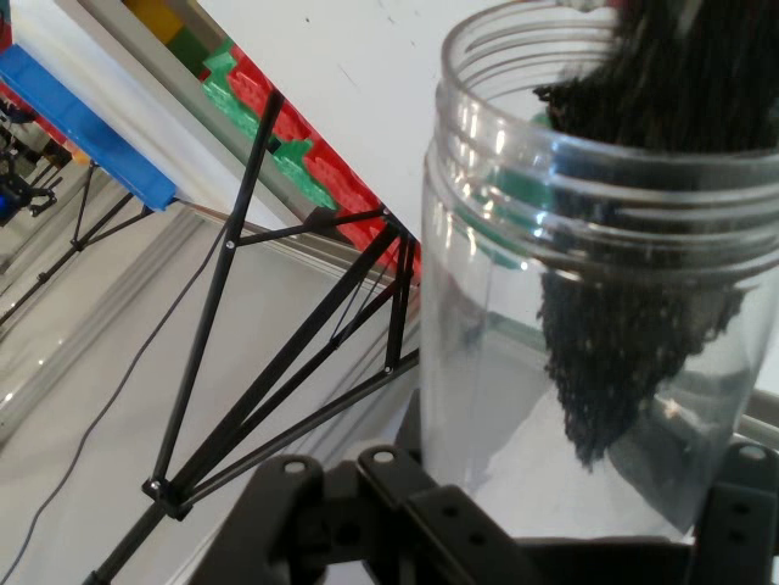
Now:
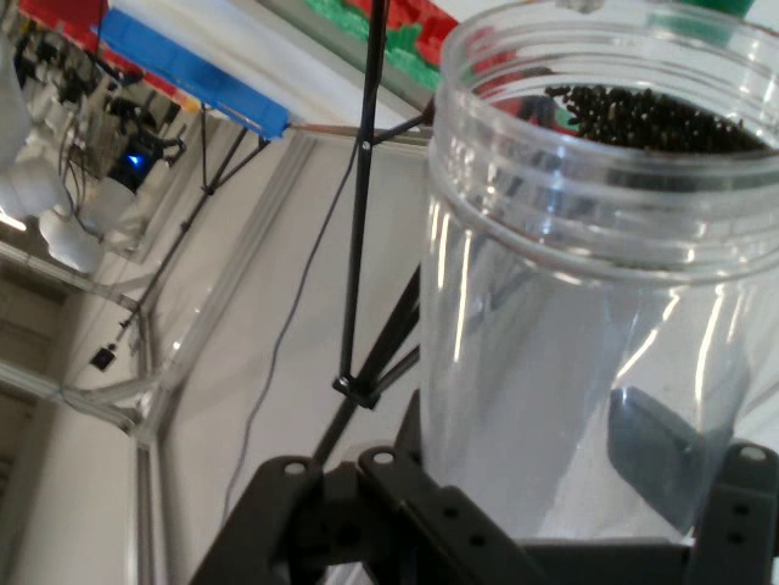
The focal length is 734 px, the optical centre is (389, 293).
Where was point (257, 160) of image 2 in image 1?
[137, 226]
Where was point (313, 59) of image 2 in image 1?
[203, 147]
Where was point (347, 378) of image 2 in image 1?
[159, 481]
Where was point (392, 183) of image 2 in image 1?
[268, 278]
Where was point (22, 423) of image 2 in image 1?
out of view
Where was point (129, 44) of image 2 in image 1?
[25, 86]
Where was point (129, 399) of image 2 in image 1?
out of view
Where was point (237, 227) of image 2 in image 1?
[101, 288]
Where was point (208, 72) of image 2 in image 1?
[102, 131]
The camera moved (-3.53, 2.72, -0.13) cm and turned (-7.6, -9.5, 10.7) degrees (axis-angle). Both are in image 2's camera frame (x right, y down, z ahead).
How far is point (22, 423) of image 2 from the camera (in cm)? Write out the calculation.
Same point in image 1: out of view, so can't triangulate
Depth ≈ 559.6 cm
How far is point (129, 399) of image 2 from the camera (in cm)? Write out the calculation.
Same point in image 1: out of view, so can't triangulate
Depth ≈ 371.5 cm
